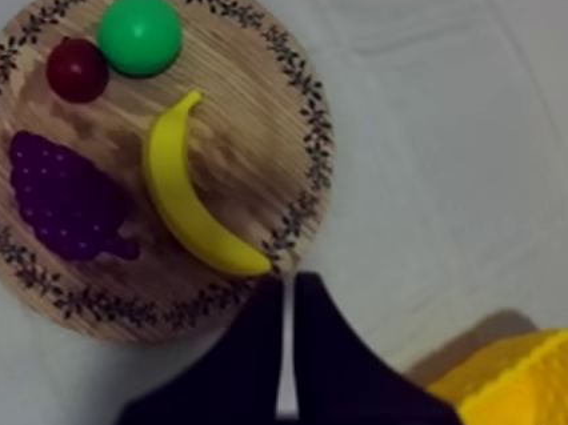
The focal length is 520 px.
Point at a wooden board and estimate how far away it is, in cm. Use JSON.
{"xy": [156, 297], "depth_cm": 35.9}
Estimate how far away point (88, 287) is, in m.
0.346
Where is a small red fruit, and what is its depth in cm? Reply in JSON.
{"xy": [75, 64], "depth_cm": 33.5}
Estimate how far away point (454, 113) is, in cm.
47.2
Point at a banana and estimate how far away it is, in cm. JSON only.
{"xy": [215, 245], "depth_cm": 35.2}
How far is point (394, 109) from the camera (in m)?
0.452
